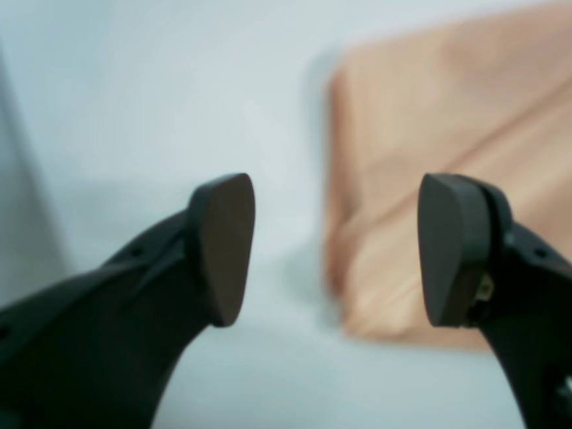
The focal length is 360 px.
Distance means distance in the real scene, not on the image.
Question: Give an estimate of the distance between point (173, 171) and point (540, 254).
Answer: Around 26.0cm.

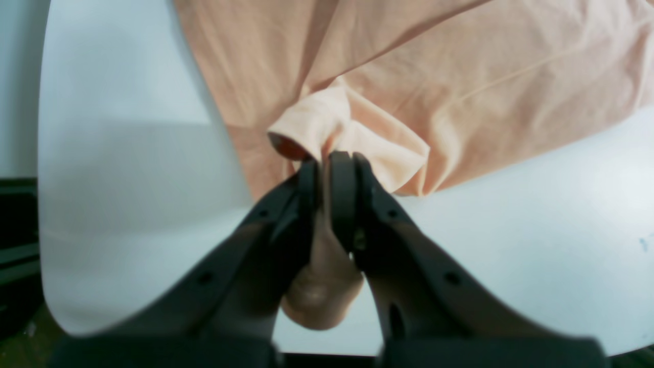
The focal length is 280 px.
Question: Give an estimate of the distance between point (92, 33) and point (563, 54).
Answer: Around 38.9cm.

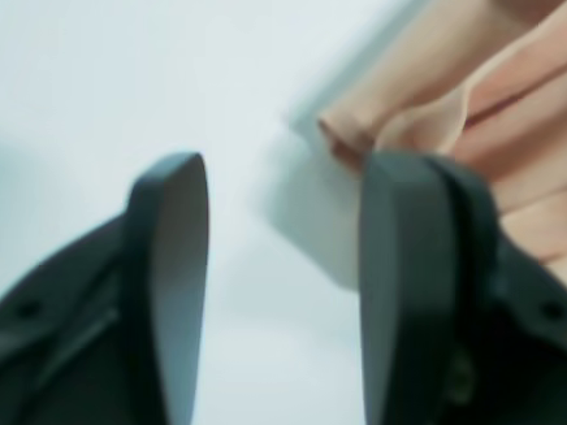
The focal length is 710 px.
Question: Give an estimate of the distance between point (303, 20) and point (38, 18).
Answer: Around 8.2cm.

